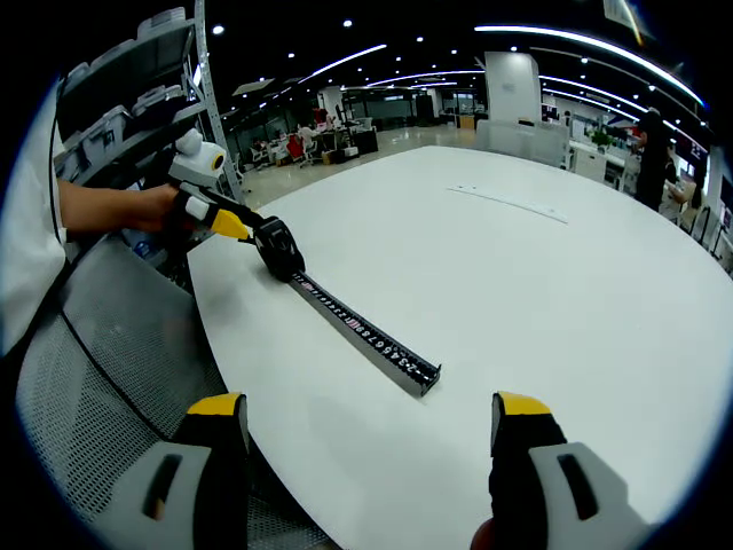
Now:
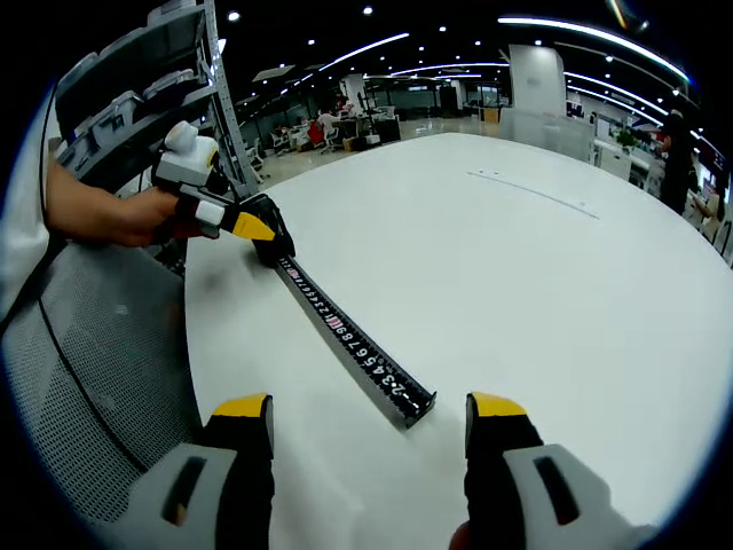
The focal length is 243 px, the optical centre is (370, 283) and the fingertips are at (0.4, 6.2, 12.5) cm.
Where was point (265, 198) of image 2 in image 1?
[276, 220]
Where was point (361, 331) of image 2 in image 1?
[376, 328]
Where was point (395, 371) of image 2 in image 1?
[408, 355]
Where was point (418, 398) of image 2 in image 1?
[427, 372]
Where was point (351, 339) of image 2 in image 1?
[369, 335]
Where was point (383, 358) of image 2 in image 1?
[397, 346]
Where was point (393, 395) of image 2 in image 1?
[408, 372]
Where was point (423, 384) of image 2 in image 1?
[429, 361]
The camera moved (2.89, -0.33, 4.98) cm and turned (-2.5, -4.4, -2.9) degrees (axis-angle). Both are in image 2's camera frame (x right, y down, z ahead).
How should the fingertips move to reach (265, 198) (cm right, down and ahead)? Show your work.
Same point in image 1: (276, 220)
Lens distortion: too large to triangulate
Estimated depth ≈ 27.2 cm
Right of the camera ≈ -13.3 cm
Down from the camera ≈ -10.7 cm
From the fingertips = (right, down, depth) - fingertips = (-13.3, -10.7, 27.2) - (0.4, 6.2, 12.5) = (-13.7, -16.9, 14.7) cm
Would the fingertips close on that exact spot? no
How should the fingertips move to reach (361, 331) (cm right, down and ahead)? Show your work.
Same point in image 1: (376, 328)
Lens distortion: small
With the camera's turn undone = (376, 328) rotated by (2.5, 4.4, 2.9) degrees = (393, 318)
Shift in x = 393 - 361 = 32 px
Pixels from centre = 393 - 370 = 23 px
Depth = (focal length × move right - pixels from centre × move ahead) / shift = (243 × 2.89 - 23 × 4.98) / 32 = (702.27 - 114.54) / 32 = 587.73 / 32 = 18.4 cm
Right of the camera = (x - centre x) × depth / focal length = (361 - 370) × 18.4 / 243 = -0.7 cm
Down from the camera = (y - centre y) × depth / focal length = (331 - 283) × 18.4 / 243 = 3.6 cm
From the fingertips = (right, down, depth) - fingertips = (-0.7, 3.6, 18.4) - (0.4, 6.2, 12.5) = (-1.1, -2.6, 5.9) cm
Would the fingertips close on that exact spot? no
